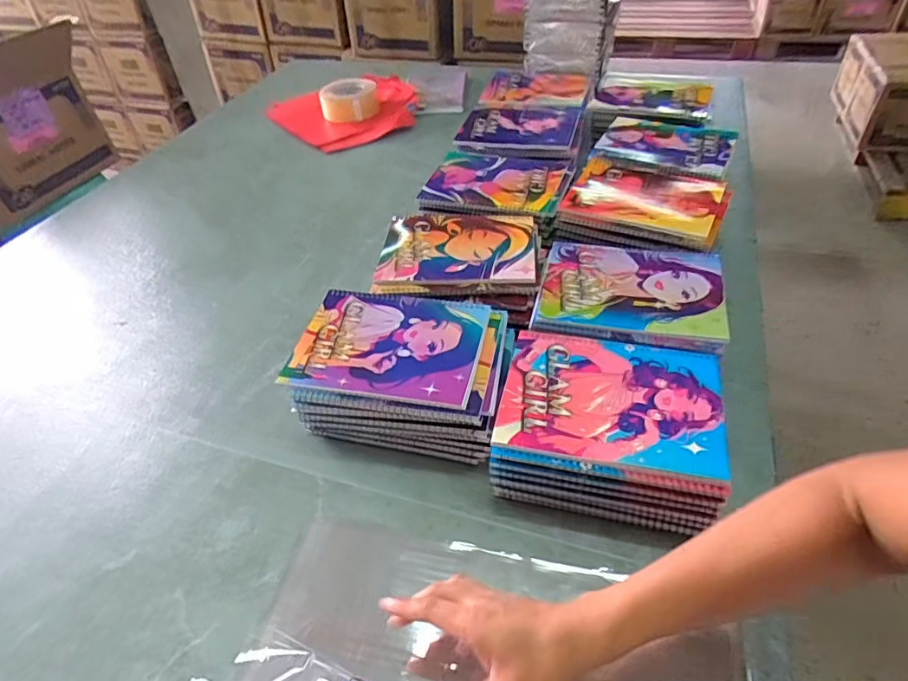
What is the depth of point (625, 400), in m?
0.492
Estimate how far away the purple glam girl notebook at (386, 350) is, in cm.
56.4
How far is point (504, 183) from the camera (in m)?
0.788
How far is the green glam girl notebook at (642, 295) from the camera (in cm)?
61.1
